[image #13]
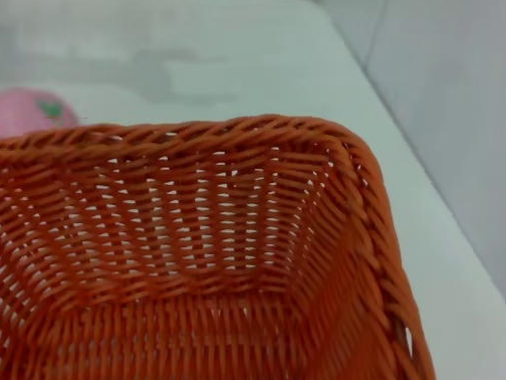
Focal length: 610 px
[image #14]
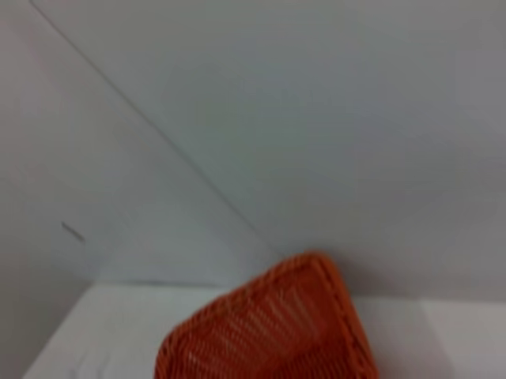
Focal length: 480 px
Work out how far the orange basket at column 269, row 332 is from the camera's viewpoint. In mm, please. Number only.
470
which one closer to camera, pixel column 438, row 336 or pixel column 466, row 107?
pixel column 466, row 107
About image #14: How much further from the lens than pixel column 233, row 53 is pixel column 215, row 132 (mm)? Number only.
68
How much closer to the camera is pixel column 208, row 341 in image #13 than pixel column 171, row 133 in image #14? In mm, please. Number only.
56
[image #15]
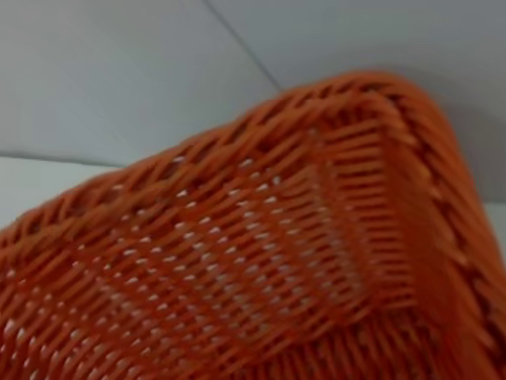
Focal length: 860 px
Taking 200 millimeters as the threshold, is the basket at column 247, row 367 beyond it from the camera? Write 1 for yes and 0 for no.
1
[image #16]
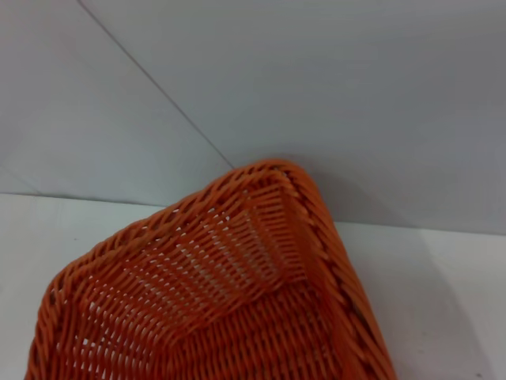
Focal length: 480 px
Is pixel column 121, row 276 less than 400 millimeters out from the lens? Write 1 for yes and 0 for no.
1
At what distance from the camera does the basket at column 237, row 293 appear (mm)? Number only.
336
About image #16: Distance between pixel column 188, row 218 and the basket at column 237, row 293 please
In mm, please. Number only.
72
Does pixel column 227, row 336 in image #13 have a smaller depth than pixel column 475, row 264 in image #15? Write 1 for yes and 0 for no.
0
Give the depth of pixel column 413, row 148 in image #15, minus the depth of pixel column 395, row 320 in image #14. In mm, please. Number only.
-192
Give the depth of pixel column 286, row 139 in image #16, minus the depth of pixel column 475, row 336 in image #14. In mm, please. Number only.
-102
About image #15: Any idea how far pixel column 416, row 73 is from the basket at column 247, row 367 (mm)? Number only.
136
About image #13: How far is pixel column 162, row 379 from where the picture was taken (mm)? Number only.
312
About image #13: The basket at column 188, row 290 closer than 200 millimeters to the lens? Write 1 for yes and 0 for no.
0
